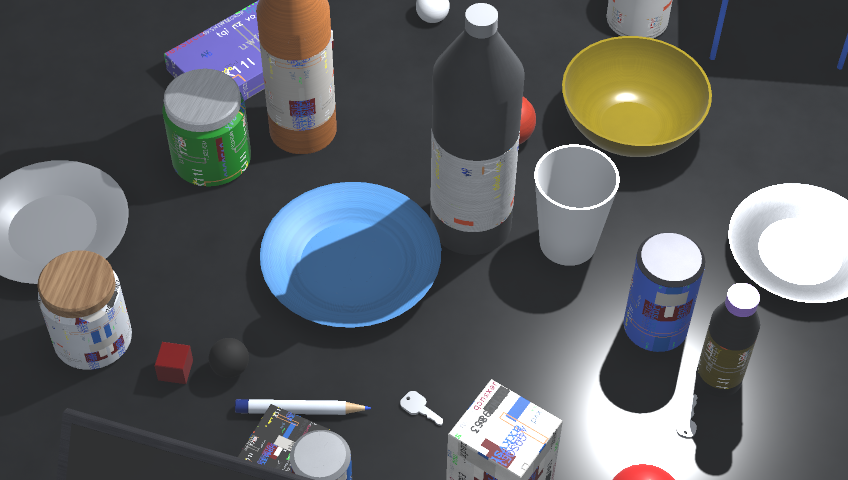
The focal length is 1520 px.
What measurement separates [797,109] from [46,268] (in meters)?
0.858

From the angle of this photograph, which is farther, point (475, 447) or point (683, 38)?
point (683, 38)

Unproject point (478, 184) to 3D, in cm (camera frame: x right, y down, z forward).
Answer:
(5.5, -5.6, 152.1)

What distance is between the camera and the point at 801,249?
5.307 feet

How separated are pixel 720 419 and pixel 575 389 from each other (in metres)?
0.145

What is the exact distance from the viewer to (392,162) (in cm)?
169.2

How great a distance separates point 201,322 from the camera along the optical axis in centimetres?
156.1

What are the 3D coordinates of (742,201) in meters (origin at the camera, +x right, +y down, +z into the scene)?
(0.342, -0.041, 1.635)

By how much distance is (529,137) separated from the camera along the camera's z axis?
1.715 m

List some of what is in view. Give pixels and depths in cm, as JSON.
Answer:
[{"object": "plate", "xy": [793, 241], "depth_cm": 162.4}, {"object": "bowl", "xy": [636, 95], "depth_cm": 174.7}]

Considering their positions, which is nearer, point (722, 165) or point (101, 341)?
point (101, 341)

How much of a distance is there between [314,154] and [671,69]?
0.417 m

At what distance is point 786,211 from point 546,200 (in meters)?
0.296

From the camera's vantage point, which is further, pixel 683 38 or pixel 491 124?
pixel 683 38

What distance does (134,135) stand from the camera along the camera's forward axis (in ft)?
5.620

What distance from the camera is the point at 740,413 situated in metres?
1.500

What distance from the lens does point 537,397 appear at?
1.510 m

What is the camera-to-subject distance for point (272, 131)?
5.558 feet
